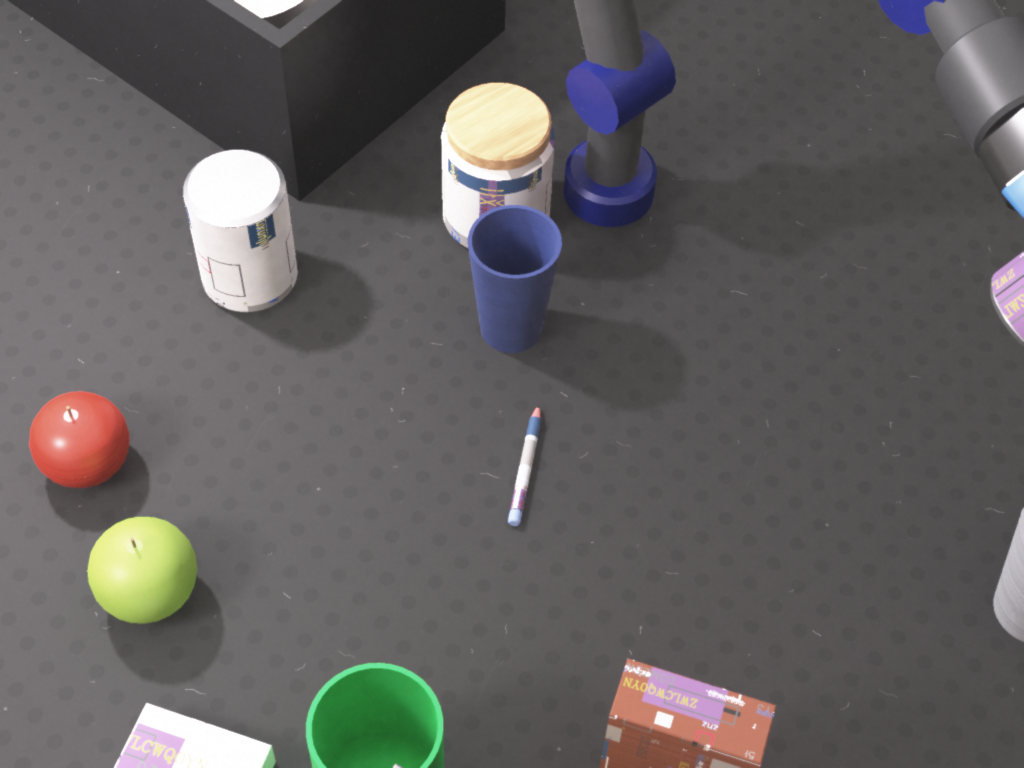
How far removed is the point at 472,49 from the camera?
140.7 cm

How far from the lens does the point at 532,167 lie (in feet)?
3.994

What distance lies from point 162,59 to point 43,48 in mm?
157

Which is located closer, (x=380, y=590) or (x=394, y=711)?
(x=394, y=711)

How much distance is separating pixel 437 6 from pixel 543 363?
0.314 m

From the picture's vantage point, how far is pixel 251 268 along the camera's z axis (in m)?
1.208

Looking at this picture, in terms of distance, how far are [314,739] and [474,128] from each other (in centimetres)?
47.6

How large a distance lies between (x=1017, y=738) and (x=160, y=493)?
0.611 meters

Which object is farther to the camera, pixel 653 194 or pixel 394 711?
pixel 653 194

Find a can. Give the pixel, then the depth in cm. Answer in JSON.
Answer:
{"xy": [241, 230], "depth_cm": 117.0}

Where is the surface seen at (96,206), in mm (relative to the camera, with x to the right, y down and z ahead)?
(-334, -143, 1311)

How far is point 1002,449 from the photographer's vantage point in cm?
120.2

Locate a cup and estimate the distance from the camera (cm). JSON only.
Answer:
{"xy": [513, 252], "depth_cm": 121.8}

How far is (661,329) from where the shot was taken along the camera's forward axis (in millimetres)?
1256

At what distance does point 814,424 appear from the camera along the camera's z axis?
47.66 inches

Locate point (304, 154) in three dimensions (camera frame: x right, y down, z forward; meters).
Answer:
(-0.164, -0.181, 1.285)

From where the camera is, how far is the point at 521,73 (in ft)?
4.612

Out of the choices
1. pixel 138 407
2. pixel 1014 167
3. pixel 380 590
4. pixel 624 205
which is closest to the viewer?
pixel 1014 167

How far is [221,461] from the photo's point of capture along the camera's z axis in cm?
118.0
